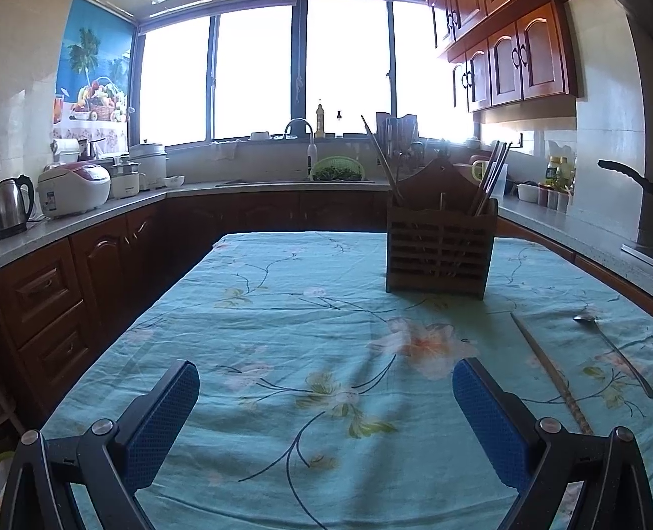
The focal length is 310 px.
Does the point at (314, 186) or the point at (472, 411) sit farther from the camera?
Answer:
the point at (314, 186)
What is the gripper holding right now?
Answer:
Nothing, it's empty.
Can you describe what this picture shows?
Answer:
A gripper with two dark jaws faces a kitchen table covered with a light blue floral cloth, with a slatted utensil holder on it and counters, cabinets and bright windows behind.
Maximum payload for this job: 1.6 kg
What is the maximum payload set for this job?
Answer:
The maximum payload is 1.6 kg.
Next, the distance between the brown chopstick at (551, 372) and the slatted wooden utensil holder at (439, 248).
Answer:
0.25 meters
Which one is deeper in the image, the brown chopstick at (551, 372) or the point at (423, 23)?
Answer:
the point at (423, 23)
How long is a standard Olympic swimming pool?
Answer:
A standard Olympic swimming pool is 50 metres long.
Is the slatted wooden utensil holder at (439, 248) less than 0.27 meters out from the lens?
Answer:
no
